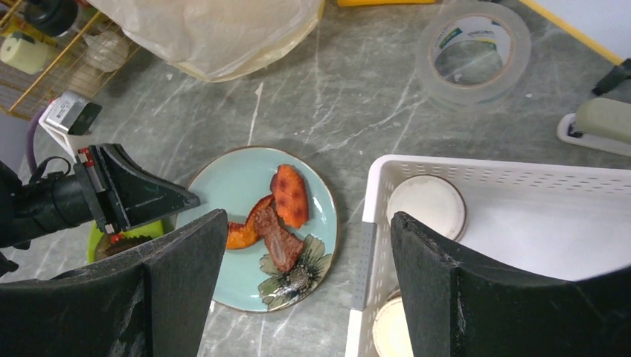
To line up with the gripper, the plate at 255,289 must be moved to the right in this image.
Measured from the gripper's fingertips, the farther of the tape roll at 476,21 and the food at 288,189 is the tape roll.
